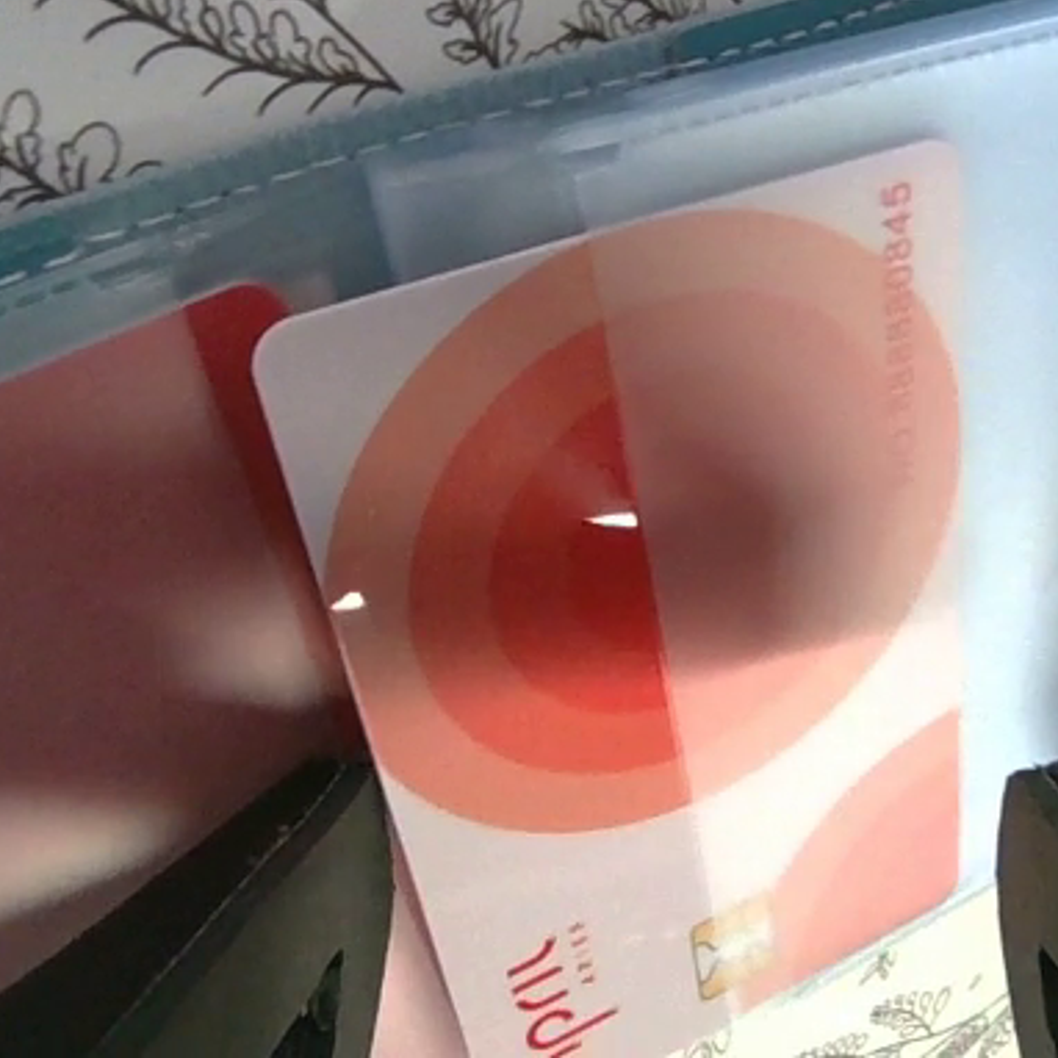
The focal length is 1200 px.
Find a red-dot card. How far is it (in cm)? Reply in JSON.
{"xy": [616, 433], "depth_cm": 8.7}
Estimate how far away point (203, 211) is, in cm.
7.6
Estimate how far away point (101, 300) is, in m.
0.074
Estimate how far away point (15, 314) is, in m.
0.072
